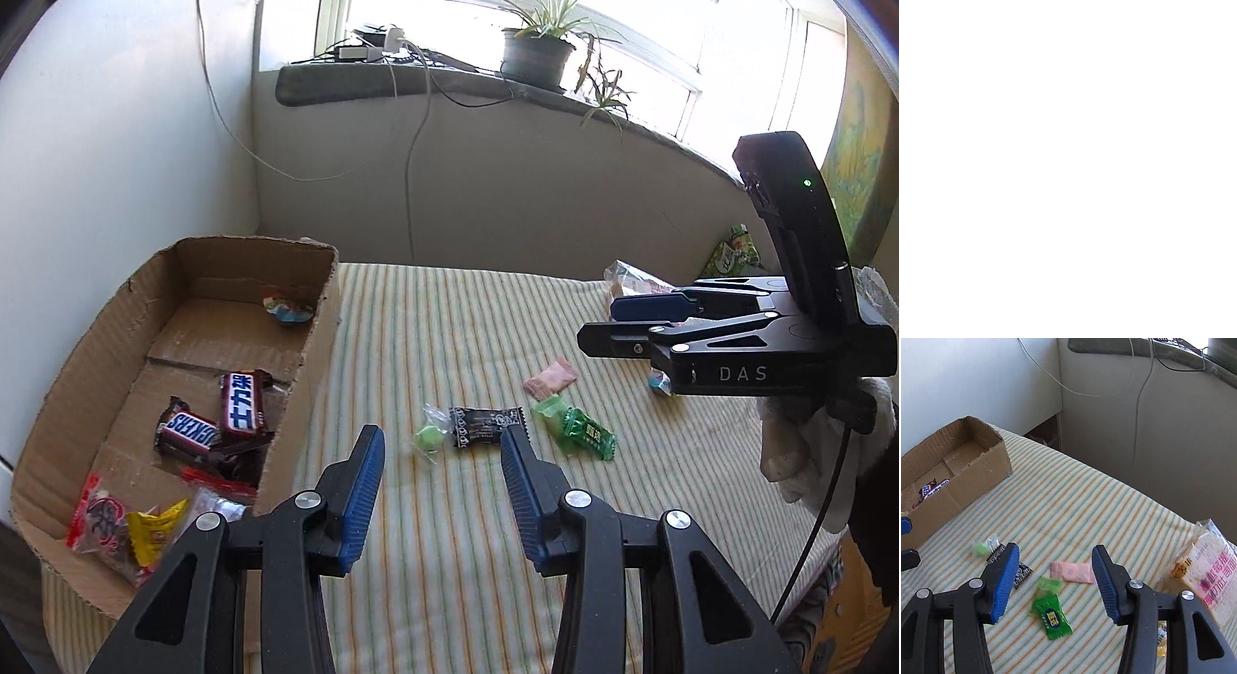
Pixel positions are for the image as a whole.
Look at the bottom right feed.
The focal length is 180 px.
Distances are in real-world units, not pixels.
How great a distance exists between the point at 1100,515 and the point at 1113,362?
0.449 m

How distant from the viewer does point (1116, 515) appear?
228 millimetres

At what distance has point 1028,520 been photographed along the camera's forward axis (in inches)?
8.94

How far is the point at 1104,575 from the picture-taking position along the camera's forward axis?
0.297 feet

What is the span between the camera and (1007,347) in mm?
318

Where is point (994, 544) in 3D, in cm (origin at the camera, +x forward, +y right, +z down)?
(20.4, -8.9, 4.7)

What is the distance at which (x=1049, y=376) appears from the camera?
0.492m

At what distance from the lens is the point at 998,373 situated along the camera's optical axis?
0.353m

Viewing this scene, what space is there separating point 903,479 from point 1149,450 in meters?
0.648

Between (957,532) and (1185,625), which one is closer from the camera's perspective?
(1185,625)

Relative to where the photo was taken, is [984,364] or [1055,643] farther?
[984,364]

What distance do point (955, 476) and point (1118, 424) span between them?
0.503 metres

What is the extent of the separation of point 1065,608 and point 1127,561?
85 mm

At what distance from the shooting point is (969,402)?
34.2 centimetres

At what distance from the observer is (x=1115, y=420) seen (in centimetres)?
53.0

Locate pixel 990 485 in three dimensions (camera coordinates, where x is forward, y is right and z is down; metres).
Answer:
(0.251, -0.115, -0.029)

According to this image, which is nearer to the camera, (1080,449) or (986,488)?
(986,488)
